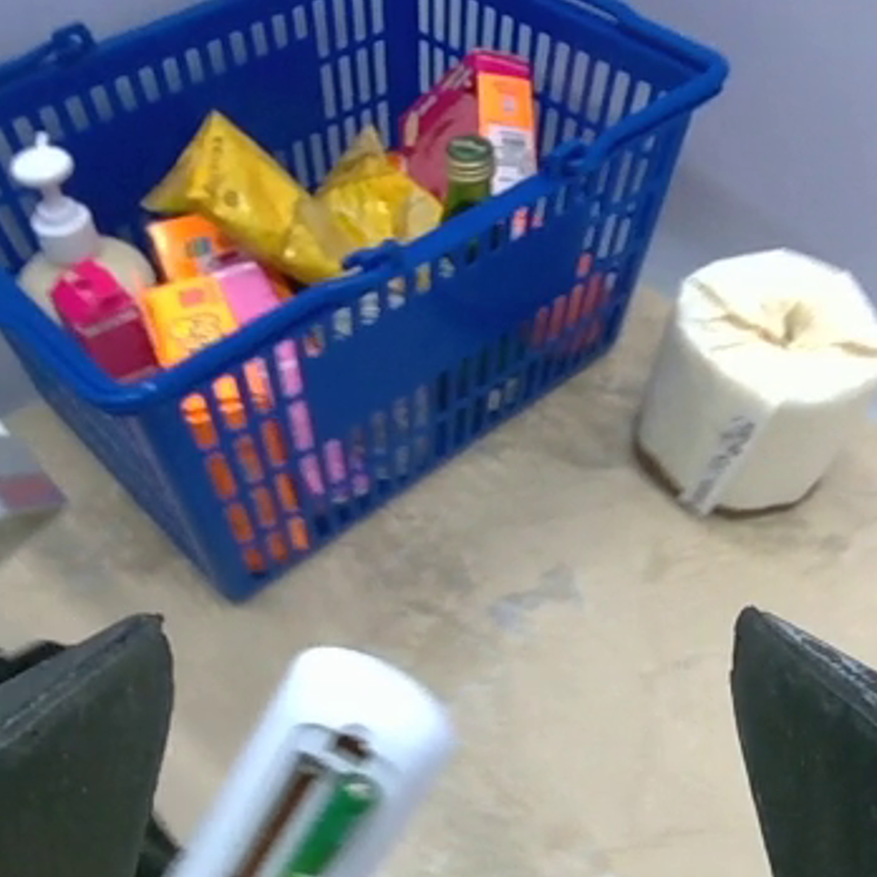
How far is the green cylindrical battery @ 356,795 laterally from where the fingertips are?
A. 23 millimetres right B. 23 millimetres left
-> B
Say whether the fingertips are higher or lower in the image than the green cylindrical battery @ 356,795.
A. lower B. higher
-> B
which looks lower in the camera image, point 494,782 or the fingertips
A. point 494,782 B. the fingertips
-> A
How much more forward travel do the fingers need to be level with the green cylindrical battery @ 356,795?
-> 19 millimetres.
